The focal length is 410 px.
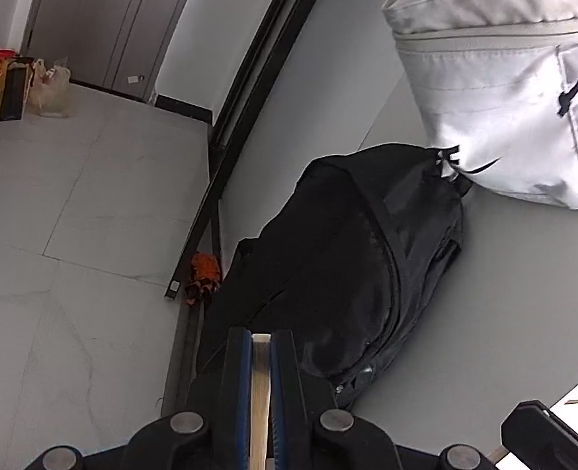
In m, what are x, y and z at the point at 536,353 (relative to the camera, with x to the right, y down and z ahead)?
(0.224, 0.104, 0.307)

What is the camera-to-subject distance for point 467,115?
272 millimetres

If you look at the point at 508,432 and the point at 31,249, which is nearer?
the point at 508,432

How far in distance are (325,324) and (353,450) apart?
12.80 inches

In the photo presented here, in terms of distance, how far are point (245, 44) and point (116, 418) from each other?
1.948 metres

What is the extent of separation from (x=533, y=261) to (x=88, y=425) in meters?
0.831

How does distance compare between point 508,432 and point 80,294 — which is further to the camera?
point 80,294

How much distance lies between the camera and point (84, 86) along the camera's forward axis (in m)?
1.973

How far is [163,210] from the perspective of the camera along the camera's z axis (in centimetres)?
141.6

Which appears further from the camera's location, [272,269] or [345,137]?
[345,137]

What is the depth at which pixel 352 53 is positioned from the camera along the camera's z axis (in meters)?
0.818

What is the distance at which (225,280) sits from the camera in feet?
2.117

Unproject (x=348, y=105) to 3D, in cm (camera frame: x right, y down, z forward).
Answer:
(12.1, -25.6, 77.8)

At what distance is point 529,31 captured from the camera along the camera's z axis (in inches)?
7.47

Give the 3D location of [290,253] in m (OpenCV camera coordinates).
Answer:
(0.002, 0.021, 0.475)

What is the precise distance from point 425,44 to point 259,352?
239 mm

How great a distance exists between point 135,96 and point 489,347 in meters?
2.280

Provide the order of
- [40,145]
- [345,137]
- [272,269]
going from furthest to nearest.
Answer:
1. [40,145]
2. [345,137]
3. [272,269]

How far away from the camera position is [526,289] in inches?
13.30

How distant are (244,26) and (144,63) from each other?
1.950 ft

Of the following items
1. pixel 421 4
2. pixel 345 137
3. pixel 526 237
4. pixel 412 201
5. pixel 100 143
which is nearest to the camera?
pixel 421 4

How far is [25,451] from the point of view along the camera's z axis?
58.6cm

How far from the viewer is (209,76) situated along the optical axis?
7.053 feet
